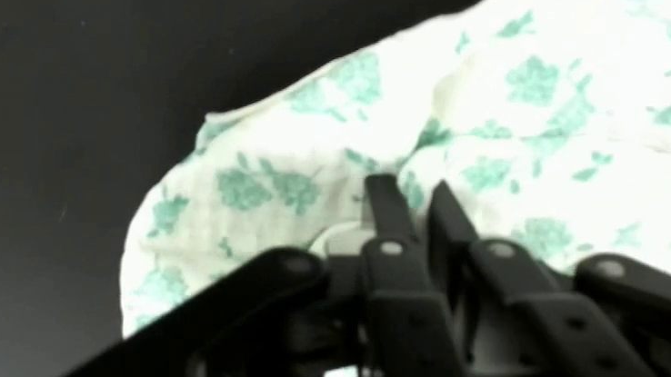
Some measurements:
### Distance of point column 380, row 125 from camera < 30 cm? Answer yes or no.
Yes

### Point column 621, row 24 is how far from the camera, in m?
0.151 m

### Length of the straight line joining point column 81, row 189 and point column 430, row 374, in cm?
14.0 cm

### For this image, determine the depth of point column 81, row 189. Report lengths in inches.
7.7 in

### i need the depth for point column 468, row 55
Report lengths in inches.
6.2 in

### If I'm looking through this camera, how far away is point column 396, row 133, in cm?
16.2 cm

